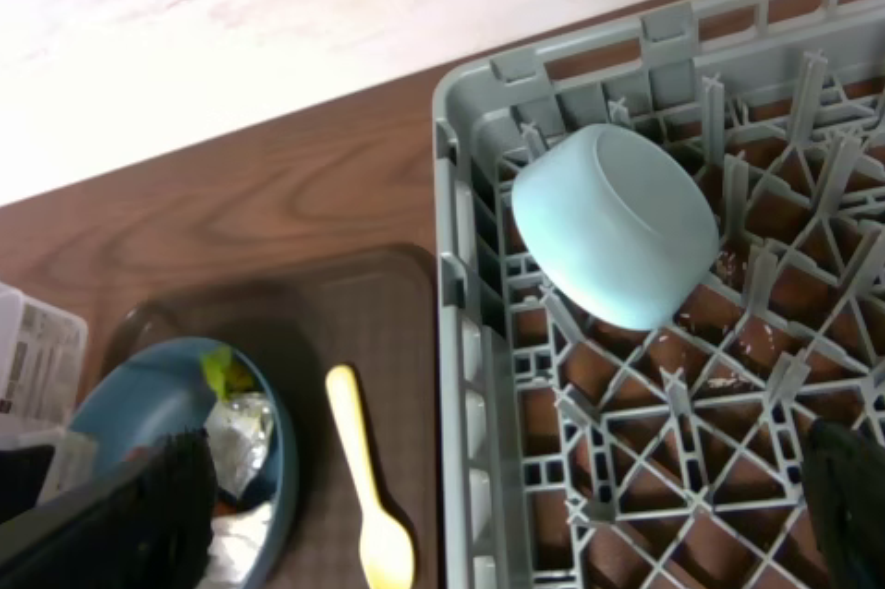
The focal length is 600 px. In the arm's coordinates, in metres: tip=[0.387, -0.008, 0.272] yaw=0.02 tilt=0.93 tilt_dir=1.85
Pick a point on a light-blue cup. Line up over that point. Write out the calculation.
Light-blue cup: at (616, 222)
Spot straight below the gripper: (657, 535)
Offset right in the image ≈ 0.003 m
Offset up in the image ≈ 0.140 m
Image right, in the arm's axes = (cos(yaw), sin(yaw)) = (cos(0.02), sin(0.02)) = (1.000, 0.020)
Image up, in the arm's axes = (-sin(yaw), cos(yaw)) = (-0.020, 1.000)
Move = offset right · image right + offset up · image up = 0.003 · (1.000, 0.020) + 0.140 · (-0.020, 1.000) = (0.000, 0.140) m
New position = tip + move = (0.387, -0.008) + (0.000, 0.140) = (0.387, 0.132) m
Distance to move = √(0.000² + 0.140²) = 0.140 m
Lined up before the move (within 0.02 m)? 0.140 ≥ 0.02, so no
